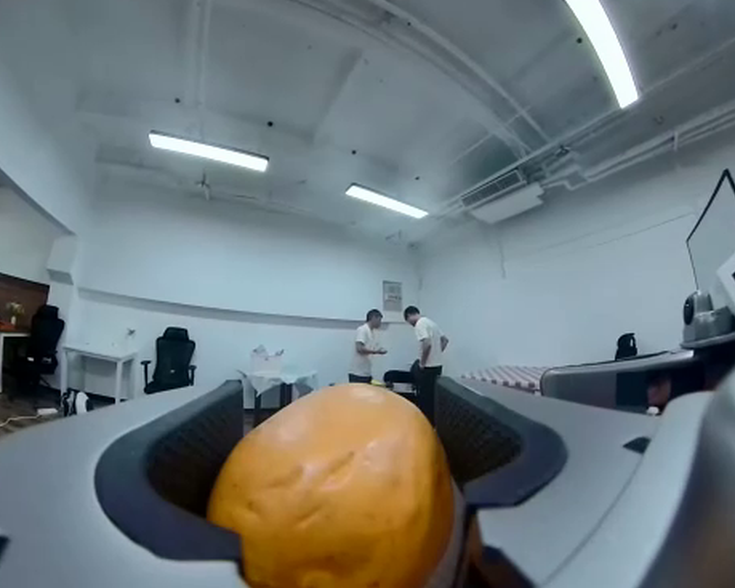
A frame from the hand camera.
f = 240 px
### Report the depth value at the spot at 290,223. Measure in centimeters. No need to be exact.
402

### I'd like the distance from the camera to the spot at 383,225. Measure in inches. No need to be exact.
188

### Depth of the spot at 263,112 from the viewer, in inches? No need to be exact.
86

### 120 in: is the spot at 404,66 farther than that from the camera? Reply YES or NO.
NO

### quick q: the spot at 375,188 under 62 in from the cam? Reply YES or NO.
NO

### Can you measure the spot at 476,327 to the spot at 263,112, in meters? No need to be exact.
4.59

